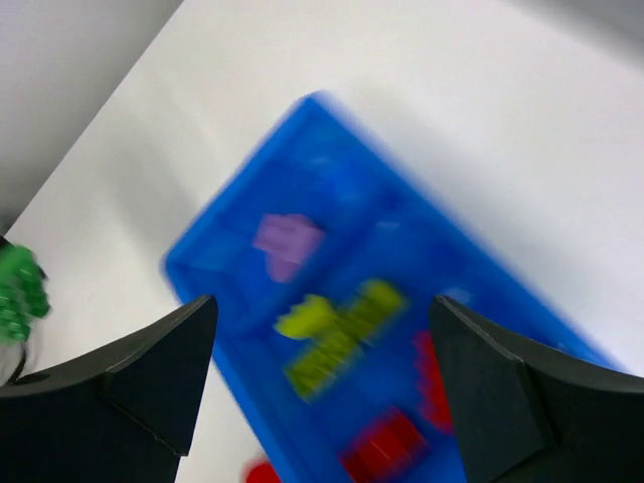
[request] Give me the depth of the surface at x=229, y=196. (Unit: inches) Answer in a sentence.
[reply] The surface at x=229, y=196 lies at roughly 13.1 in from the camera.
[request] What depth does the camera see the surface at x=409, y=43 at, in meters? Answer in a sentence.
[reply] The distance from the camera to the surface at x=409, y=43 is 0.380 m.
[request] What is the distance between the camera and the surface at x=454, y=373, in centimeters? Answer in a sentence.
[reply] Looking through the camera, the surface at x=454, y=373 is about 12.2 cm away.
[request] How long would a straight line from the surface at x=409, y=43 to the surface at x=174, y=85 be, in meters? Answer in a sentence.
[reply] The 3D distance between the surface at x=409, y=43 and the surface at x=174, y=85 comes to 0.313 m.
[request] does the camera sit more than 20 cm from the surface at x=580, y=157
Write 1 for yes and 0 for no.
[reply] 1
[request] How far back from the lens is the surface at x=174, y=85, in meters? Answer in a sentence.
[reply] Seen from the camera, the surface at x=174, y=85 lies at a depth of 0.517 m.
